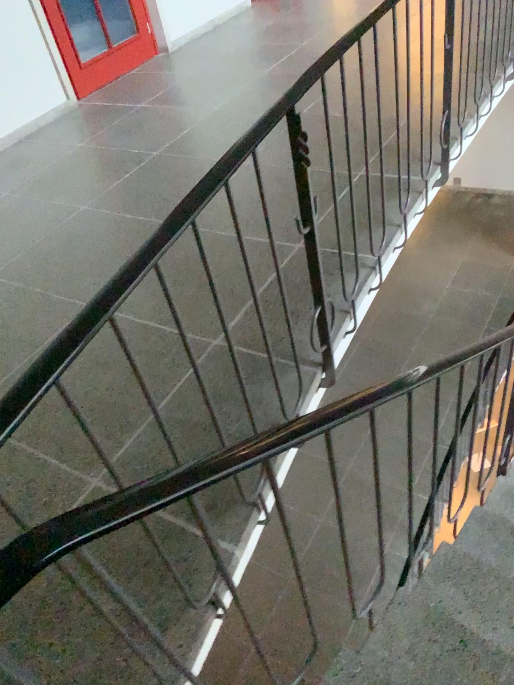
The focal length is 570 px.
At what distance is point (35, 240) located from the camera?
3012mm

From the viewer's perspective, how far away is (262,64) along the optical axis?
458cm

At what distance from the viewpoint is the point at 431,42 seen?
289 centimetres

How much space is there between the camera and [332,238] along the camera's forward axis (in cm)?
242

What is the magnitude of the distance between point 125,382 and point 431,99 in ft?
6.60

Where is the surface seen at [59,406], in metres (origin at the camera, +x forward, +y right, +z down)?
(2.03, -0.70, 0.26)

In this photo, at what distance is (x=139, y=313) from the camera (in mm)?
2168

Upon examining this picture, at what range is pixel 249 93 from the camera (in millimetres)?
4141

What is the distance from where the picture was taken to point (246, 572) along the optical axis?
3.60 ft

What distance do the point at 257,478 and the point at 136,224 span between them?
189 centimetres

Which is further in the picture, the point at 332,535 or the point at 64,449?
the point at 64,449

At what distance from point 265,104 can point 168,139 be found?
2.38ft

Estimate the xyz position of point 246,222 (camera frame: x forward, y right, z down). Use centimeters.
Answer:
(240, -4, -48)

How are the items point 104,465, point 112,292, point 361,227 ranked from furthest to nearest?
point 361,227
point 104,465
point 112,292

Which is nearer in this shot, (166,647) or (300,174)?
(166,647)

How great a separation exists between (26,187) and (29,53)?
1340mm

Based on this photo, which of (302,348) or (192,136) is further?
(192,136)

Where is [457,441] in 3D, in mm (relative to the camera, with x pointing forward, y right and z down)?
(1844, 656, 345)

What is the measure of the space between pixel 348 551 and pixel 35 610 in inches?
31.4

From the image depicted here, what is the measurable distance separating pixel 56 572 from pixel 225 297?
1.16 m

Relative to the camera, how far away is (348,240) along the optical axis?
2.49 m

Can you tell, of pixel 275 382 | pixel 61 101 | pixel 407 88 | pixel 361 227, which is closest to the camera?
pixel 275 382

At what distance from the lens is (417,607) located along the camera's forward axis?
1663 mm
